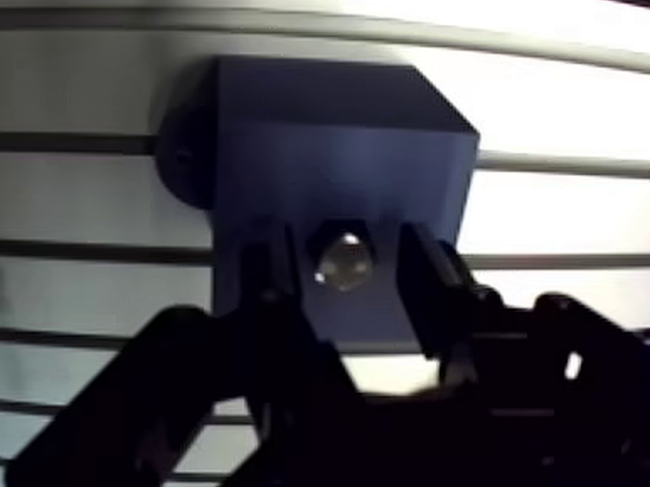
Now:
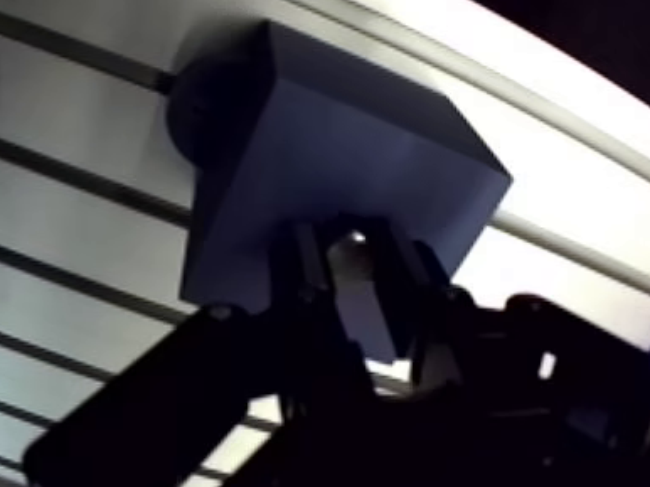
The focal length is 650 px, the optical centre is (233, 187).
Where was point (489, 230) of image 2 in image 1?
[494, 174]
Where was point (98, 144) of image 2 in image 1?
[101, 217]
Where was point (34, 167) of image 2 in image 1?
[54, 254]
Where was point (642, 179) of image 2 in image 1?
[632, 73]
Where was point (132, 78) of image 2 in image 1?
[109, 149]
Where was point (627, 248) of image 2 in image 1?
[641, 144]
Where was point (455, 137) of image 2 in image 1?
[408, 114]
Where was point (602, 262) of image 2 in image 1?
[621, 165]
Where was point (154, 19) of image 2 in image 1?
[107, 91]
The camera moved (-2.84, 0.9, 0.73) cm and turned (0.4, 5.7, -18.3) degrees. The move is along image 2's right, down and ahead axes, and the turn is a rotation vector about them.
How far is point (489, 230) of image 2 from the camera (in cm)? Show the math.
Same point in image 1: (494, 174)
Lens distortion: too large to triangulate
Estimated depth ≈ 26.0 cm
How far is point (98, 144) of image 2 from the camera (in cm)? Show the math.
Same point in image 1: (101, 217)
Lens distortion: small
Corrected for the turn = (101, 217) rotated by (-0.4, -5.7, 18.3) degrees = (30, 168)
Parallax in x = 30 - 98 = -68 px
Pixels from centre = 30 - 233 = -203 px
Depth = (focal length · move right - pixels from centre · move ahead) / parallax = (650 · (-2.84) - (-203) · 0.73) / (-68) = (-1846 - (-148.19)) / (-68) = -1697.81 / (-68) = 25.0 cm
